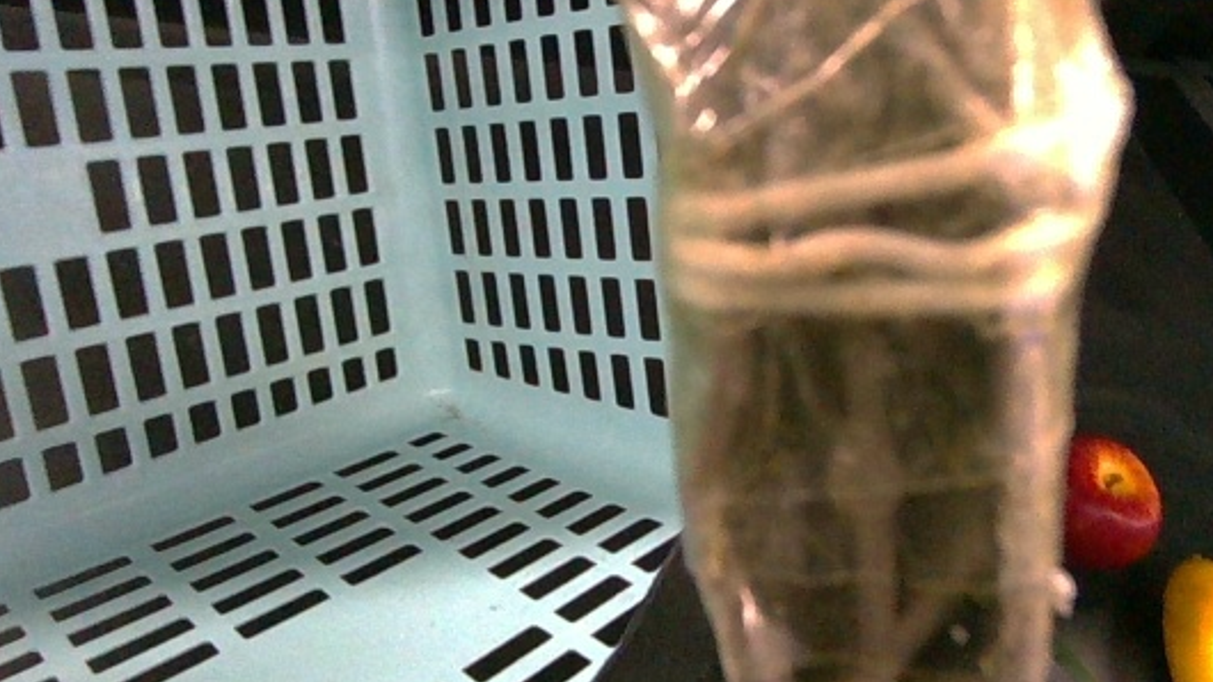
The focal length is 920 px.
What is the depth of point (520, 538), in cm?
28.8
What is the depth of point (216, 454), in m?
0.307
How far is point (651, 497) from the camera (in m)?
0.301
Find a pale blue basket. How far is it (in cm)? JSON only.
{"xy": [328, 509], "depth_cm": 30.6}
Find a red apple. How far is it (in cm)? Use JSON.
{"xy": [1111, 504], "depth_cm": 54.6}
